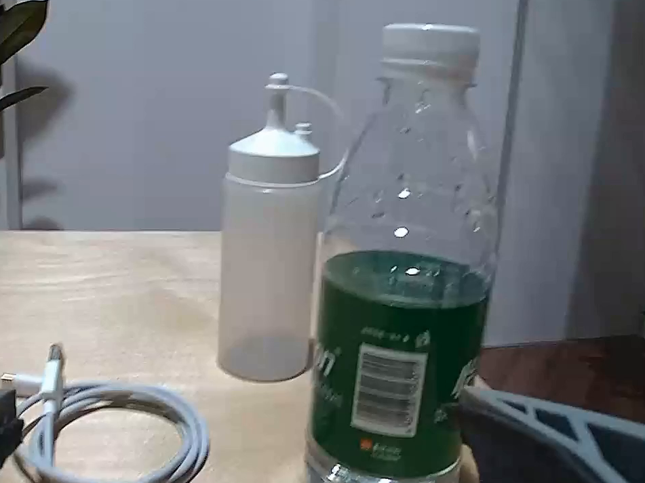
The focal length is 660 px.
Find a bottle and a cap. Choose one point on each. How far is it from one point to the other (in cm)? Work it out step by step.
Bottle: at (410, 234), depth ≈ 21.5 cm
Cap: at (416, 47), depth ≈ 20.9 cm
Offset across the image ≈ 6.0 cm
Depth offset = 21.5 - 20.9 = 0.6 cm
Distance = √(offset across the image² + depth offset²) = √(6.0² + 0.6²) = 6.0 cm
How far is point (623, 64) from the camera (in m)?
2.02
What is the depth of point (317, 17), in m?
1.76
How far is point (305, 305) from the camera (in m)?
0.36
